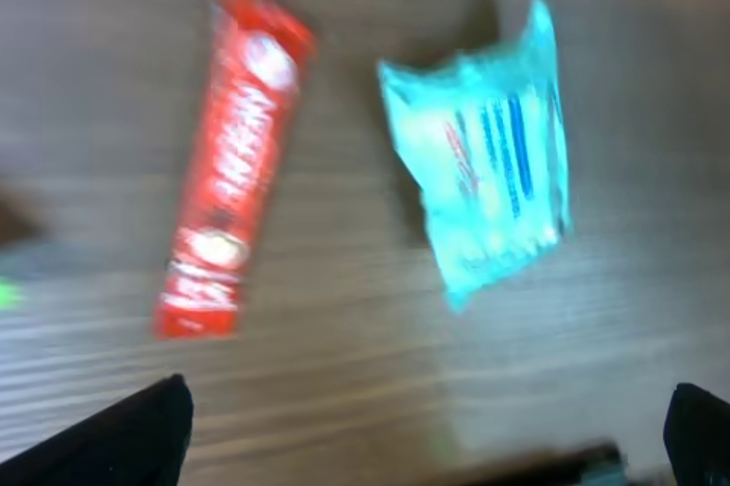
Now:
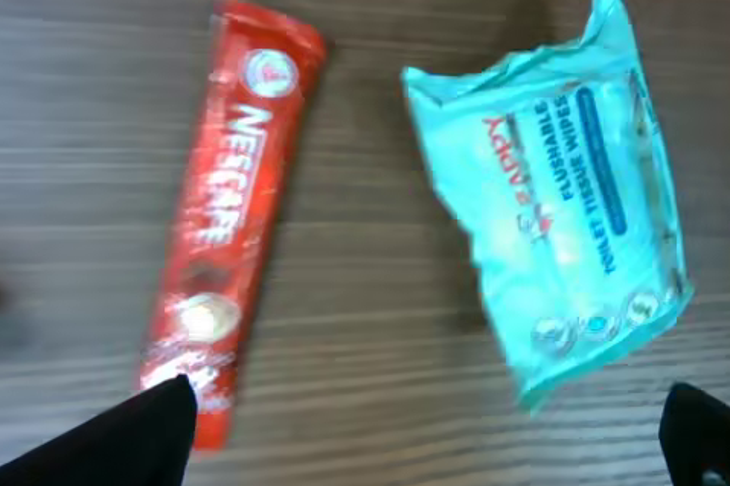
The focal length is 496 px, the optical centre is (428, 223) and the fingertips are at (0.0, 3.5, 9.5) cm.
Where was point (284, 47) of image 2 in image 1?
[281, 42]
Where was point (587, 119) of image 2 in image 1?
[514, 113]
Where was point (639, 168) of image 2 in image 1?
[545, 151]
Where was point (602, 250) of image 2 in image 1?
[514, 203]
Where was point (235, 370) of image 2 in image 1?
[243, 286]
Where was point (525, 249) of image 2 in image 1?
[461, 202]
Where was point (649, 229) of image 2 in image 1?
[547, 192]
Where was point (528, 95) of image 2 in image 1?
[473, 96]
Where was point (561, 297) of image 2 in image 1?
[483, 236]
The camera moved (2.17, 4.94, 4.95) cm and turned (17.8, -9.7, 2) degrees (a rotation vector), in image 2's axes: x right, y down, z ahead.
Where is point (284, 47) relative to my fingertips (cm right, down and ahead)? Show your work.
In image 1: (281, 42)
Lens distortion: small
With the camera's turn undone = (281, 42) rotated by (-17.8, 9.7, -2) degrees = (372, 210)
Disparity in y = 210 - 47 = 163 px
Pixels from centre = 210 - 223 = -13 px
Depth = (focal length * move down - pixels from centre * move ahead) / disparity = (496 * 4.94 - (-13) * 4.95) / 163 = (2450.24 - (-64.35)) / 163 = 2514.59 / 163 = 15.4 cm
Right of the camera = (x - centre x) * depth / focal length = (284 - 428) * 15.4 / 496 = -4.5 cm
Down from the camera = (y - centre y) * depth / focal length = (47 - 223) * 15.4 / 496 = -5.5 cm
Offset = (right, down, depth) - fingertips = (-4.5, -5.5, 15.4) - (0.0, 3.5, 9.5) = (-4.5, -9.0, 5.9) cm
Between the fingers? no
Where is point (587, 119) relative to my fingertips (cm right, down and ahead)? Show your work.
In image 1: (514, 113)
Lens distortion: small
With the camera's turn undone = (514, 113) rotated by (-17.8, 9.7, -2) degrees = (600, 263)
Disparity in y = 263 - 119 = 144 px
Pixels from centre = 263 - 223 = 40 px
Depth = (focal length * move down - pixels from centre * move ahead) / disparity = (496 * 4.94 - 40 * 4.95) / 144 = (2450.24 - 198) / 144 = 2252.24 / 144 = 15.6 cm
Right of the camera = (x - centre x) * depth / focal length = (587 - 428) * 15.6 / 496 = 5.0 cm
Down from the camera = (y - centre y) * depth / focal length = (119 - 223) * 15.6 / 496 = -3.3 cm
Offset = (right, down, depth) - fingertips = (5.0, -3.3, 15.6) - (0.0, 3.5, 9.5) = (5.0, -6.8, 6.1) cm
Between the fingers? no
